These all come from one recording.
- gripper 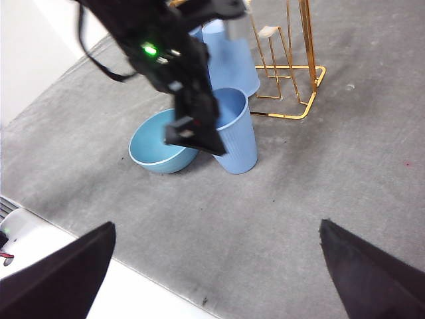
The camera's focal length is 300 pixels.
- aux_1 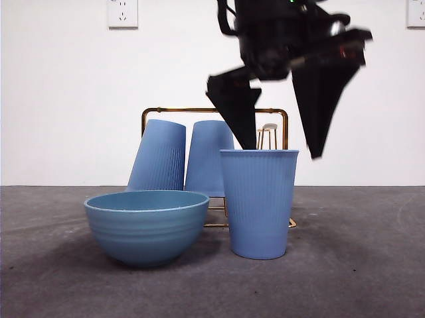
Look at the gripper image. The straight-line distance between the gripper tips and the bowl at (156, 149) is 406 millimeters.
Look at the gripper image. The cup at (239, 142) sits 270 millimeters from the gripper's fingertips.
